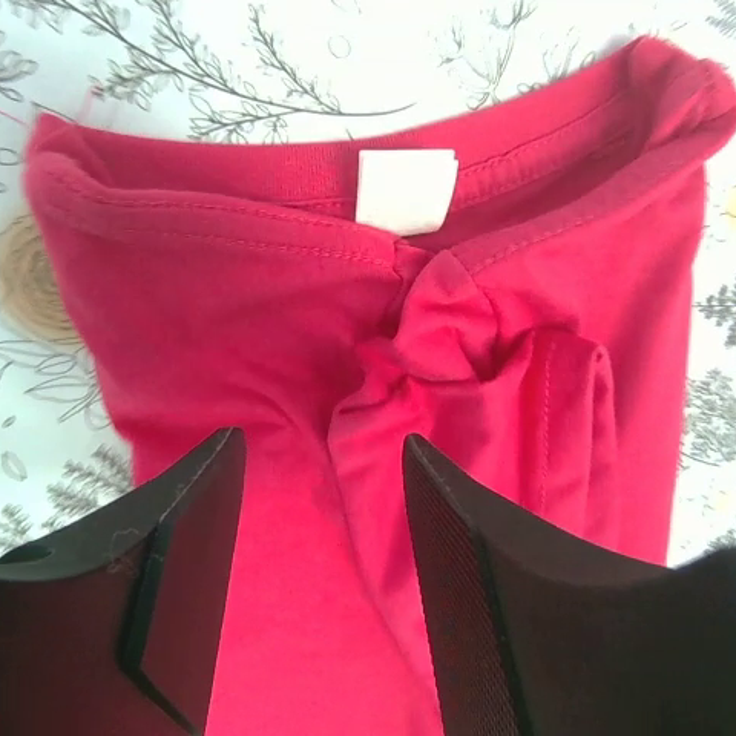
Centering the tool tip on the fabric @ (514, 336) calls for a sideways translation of fifty-eight millimetres to the right.
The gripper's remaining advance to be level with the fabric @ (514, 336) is forty-three millimetres.
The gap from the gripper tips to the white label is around seventy-six millimetres.
